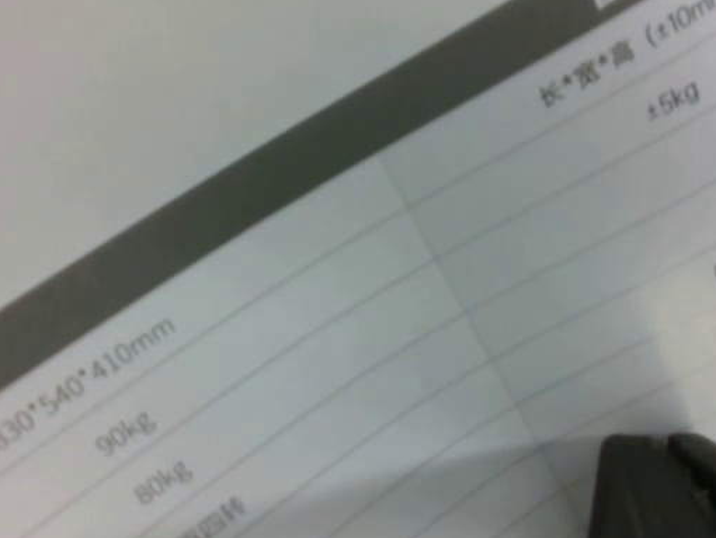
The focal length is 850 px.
In camera coordinates, the surface at (465, 485) has a depth of 0.113 m.
The grey bar at (233, 208) lies at a distance from the surface at (465, 485) of about 0.048 m.
The distance between the camera and the grey bar at (233, 208) comes out to 0.102 m.
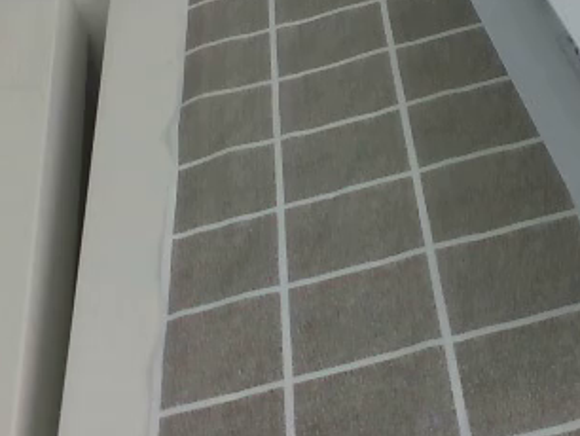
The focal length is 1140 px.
In camera coordinates, the surface at (160, 137) has a depth of 0.472 m.
The surface at (213, 2) lies at a distance from the surface at (258, 393) of about 0.243 m.
The distance between the camera and the surface at (213, 2) comes out to 0.538 m.
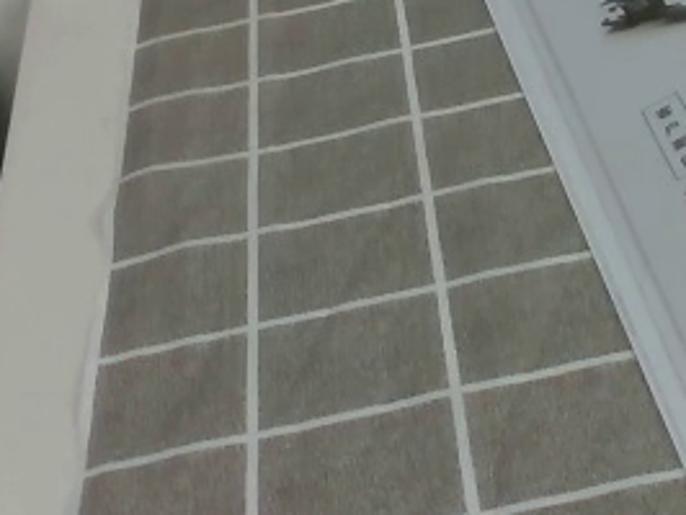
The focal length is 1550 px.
In camera coordinates, the surface at (78, 73) has a depth of 0.539 m.
The surface at (78, 73) lies at a distance from the surface at (223, 176) of about 0.096 m.
The distance between the camera and the surface at (223, 176) comes out to 0.469 m.
